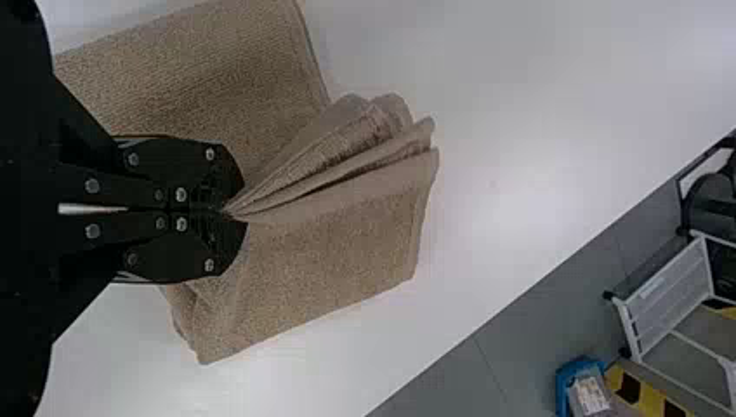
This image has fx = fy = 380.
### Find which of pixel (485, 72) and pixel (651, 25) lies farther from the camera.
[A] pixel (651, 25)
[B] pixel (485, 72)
[A] pixel (651, 25)

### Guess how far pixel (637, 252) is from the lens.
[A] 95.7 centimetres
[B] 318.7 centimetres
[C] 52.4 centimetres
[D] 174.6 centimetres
[D] 174.6 centimetres

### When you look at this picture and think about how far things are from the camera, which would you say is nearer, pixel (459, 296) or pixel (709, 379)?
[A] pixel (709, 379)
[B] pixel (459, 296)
[B] pixel (459, 296)

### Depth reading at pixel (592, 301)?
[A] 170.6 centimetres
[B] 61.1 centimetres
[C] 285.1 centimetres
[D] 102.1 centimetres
[A] 170.6 centimetres

